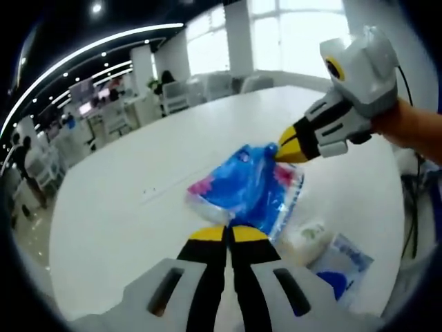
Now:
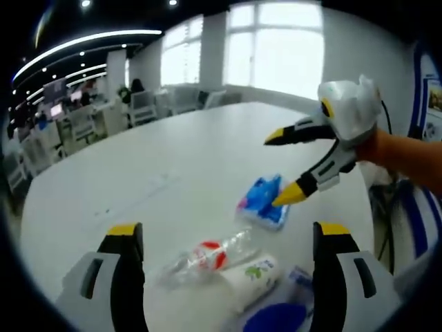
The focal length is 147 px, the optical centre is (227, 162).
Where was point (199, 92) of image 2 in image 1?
[231, 78]
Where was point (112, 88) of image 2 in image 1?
[140, 83]
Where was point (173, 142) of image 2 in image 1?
[216, 124]
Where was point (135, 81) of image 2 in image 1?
[164, 72]
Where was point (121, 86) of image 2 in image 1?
[151, 78]
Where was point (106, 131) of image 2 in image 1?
[139, 123]
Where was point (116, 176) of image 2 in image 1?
[161, 157]
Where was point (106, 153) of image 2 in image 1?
[147, 138]
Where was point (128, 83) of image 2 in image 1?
[157, 75]
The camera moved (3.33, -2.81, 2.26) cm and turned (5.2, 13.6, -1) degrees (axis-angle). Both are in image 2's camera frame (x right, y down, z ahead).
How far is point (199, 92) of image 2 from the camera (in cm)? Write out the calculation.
Same point in image 1: (231, 78)
Lens distortion: too large to triangulate
Depth ~ 233.9 cm
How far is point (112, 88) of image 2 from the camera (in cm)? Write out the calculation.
Same point in image 1: (140, 83)
Lens distortion: too large to triangulate
Depth ~ 333.3 cm
